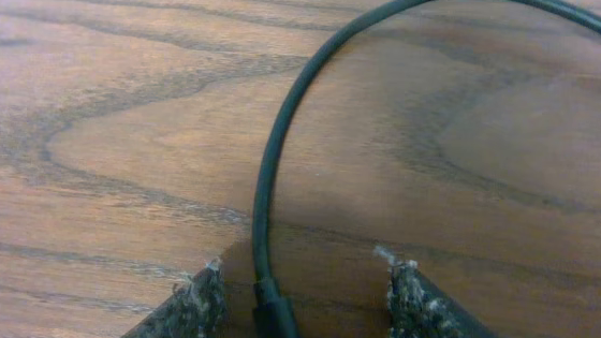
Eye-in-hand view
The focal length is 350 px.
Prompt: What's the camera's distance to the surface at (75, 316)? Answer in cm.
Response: about 10.0 cm

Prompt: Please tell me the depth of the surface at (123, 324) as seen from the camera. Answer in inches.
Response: about 3.9 in

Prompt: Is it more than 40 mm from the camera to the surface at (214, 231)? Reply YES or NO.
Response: YES

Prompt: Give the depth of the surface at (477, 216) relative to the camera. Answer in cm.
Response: about 10.8 cm

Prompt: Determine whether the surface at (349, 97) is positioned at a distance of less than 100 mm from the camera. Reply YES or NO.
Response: NO

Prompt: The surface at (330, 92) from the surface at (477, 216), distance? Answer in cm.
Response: about 6.3 cm

